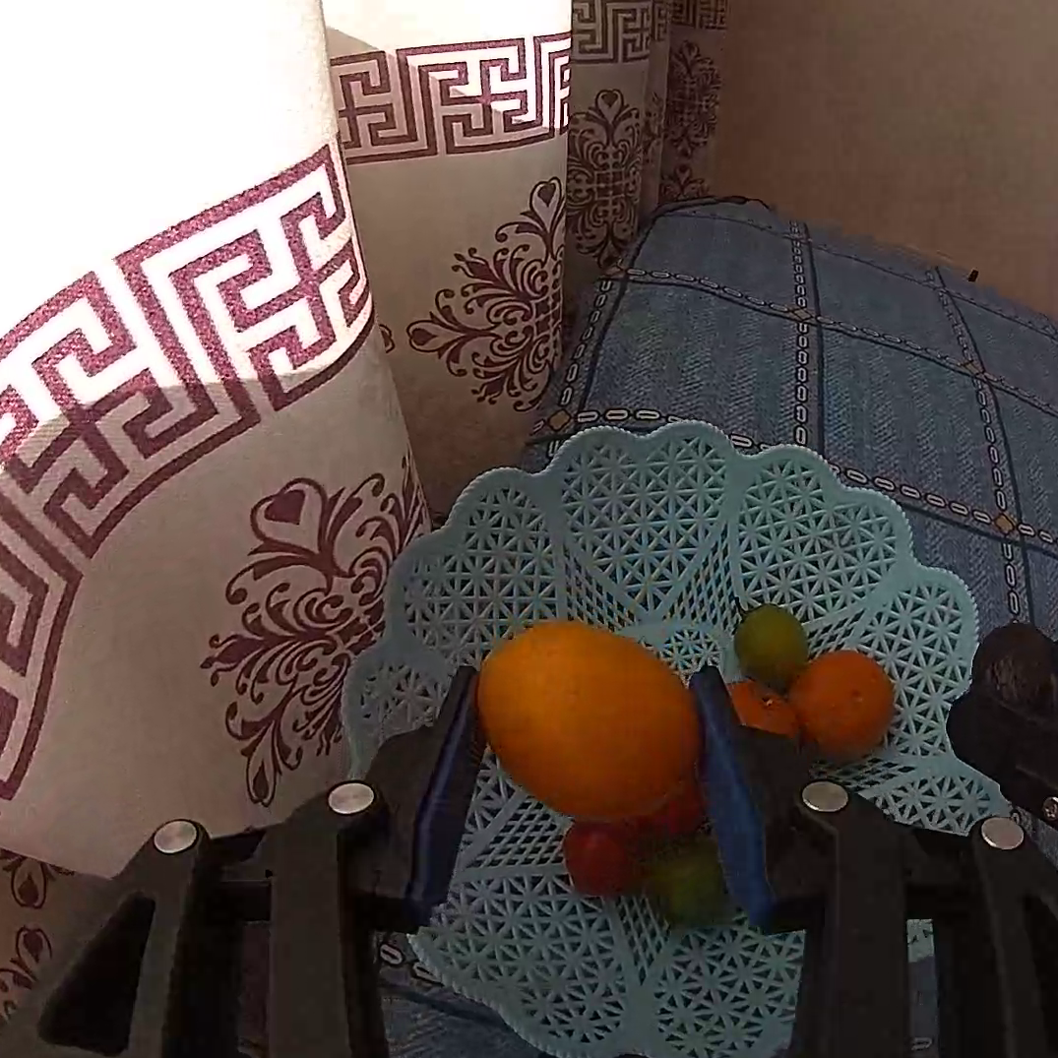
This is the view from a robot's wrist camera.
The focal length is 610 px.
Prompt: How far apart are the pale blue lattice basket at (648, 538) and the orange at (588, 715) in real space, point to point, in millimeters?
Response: 145 millimeters

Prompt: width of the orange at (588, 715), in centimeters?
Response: 4.2 centimeters

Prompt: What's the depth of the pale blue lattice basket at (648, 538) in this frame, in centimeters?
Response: 24.0 centimeters

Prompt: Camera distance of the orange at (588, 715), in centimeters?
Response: 9.9 centimeters

